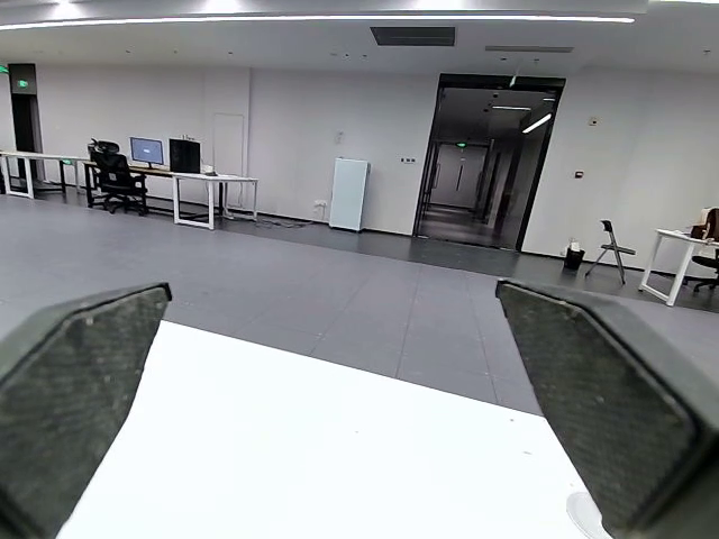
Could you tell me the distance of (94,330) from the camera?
68mm

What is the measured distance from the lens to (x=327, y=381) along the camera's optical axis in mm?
446

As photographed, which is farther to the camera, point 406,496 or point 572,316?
point 406,496

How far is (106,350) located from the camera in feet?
0.235

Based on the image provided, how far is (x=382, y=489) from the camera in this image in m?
0.306

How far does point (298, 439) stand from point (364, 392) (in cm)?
11.0

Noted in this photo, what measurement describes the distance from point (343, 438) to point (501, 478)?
0.520ft

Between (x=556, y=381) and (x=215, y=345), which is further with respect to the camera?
(x=215, y=345)

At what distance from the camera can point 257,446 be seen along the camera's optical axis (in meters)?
0.337

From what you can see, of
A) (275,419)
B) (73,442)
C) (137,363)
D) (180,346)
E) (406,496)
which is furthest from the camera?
(180,346)

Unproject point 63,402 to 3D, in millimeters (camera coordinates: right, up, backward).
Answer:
(-51, -22, -60)

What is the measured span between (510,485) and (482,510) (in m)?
0.046

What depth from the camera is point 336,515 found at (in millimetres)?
277

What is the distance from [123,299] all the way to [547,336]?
3.76 inches

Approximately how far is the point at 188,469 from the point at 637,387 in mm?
348

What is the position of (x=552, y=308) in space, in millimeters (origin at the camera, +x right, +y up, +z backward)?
(43, -6, -73)

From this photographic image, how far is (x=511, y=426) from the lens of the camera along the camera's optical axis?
1.317 ft

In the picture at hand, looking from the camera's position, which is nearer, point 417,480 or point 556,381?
point 556,381

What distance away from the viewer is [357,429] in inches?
14.59

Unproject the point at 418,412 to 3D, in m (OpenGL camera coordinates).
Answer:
(0.081, -0.160, -0.407)

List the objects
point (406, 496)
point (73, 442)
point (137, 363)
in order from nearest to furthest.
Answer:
point (73, 442), point (137, 363), point (406, 496)

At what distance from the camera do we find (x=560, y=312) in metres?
0.071

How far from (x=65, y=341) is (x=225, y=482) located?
0.293 meters
